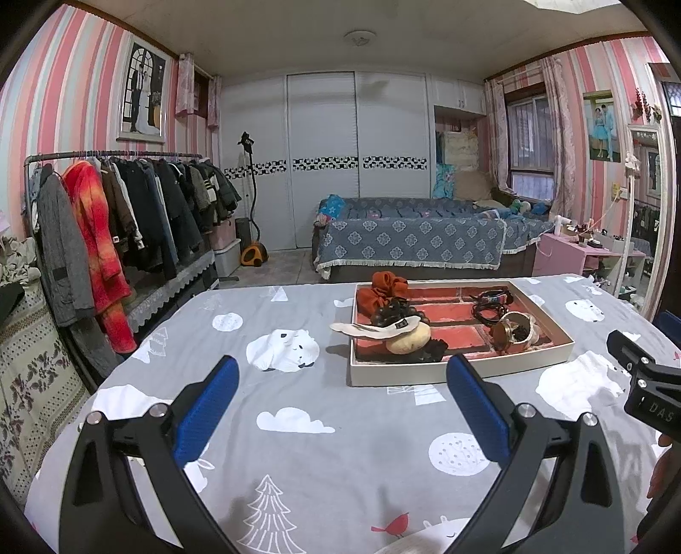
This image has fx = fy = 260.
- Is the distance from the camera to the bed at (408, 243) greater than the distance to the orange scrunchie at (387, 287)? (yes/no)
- Yes.
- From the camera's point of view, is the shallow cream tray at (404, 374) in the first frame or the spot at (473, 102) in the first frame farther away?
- The spot at (473, 102) in the first frame.
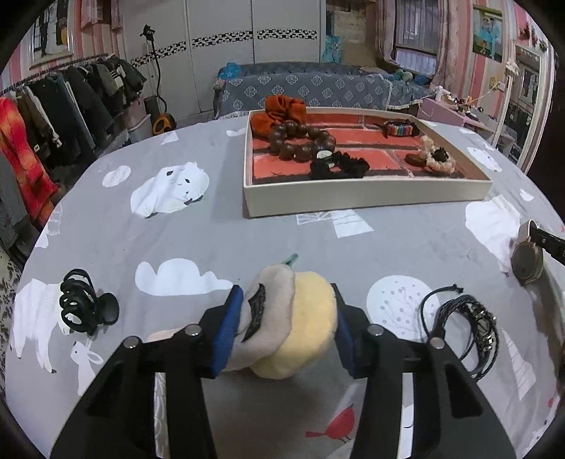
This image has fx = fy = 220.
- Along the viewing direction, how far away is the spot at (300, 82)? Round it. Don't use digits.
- One hundred twenty-two centimetres.
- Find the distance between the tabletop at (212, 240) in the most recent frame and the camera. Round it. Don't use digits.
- Eighteen centimetres.
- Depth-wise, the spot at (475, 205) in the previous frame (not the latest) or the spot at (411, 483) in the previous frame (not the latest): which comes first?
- The spot at (411, 483) in the previous frame (not the latest).
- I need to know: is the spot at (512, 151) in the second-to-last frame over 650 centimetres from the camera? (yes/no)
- No.
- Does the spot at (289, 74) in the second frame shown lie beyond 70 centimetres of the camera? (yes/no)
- Yes.
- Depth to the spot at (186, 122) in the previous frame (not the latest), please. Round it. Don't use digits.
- Two hundred twenty-three centimetres.
